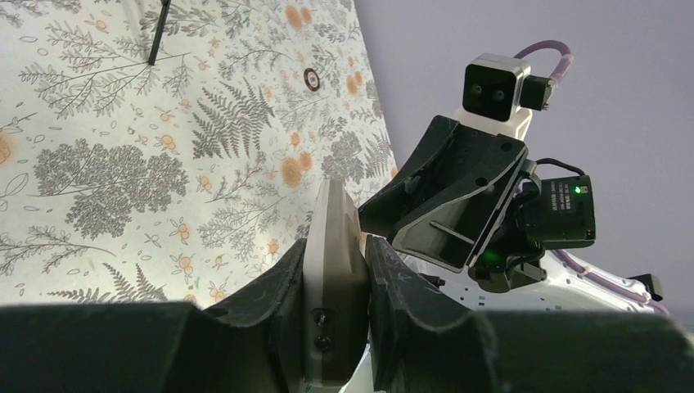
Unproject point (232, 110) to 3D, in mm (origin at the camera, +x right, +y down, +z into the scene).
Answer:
(-149, -116, 452)

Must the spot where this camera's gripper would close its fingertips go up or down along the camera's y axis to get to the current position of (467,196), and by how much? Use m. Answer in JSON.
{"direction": "up", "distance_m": 0.021}

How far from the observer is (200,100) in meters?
0.413

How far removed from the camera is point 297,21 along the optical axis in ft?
1.937

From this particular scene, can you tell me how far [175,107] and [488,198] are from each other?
0.336 m

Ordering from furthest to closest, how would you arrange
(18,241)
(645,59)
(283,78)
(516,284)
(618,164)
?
(618,164) > (645,59) > (283,78) > (516,284) > (18,241)

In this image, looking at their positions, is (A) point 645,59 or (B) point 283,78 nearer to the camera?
(B) point 283,78

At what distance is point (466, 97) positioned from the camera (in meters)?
0.282

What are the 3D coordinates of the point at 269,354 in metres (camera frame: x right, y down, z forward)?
(-0.014, 0.026, 0.060)

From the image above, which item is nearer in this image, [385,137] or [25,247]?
[25,247]

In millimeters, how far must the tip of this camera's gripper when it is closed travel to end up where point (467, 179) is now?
122

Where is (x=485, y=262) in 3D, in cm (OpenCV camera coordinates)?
(13.9, 6.3, 35.5)

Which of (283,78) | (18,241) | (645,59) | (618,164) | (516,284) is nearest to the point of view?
(18,241)

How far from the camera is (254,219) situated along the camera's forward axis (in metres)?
0.462

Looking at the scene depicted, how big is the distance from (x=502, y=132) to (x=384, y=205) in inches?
4.64

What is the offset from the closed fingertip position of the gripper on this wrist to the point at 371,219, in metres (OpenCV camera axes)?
(0.017, -0.006, 0.073)

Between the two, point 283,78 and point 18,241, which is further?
point 283,78

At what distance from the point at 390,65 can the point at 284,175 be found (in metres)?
0.440

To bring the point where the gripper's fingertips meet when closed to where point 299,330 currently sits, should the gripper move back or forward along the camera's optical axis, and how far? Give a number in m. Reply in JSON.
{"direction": "back", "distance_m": 0.057}

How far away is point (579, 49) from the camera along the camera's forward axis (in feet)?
2.075

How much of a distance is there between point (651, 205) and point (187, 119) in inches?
31.94

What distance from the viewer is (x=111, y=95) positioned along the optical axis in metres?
0.331

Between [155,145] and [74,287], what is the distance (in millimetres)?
151

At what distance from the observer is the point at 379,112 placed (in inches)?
32.01

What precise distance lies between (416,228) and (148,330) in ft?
0.621

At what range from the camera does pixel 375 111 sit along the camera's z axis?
0.798m

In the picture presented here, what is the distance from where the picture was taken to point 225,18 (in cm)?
45.9
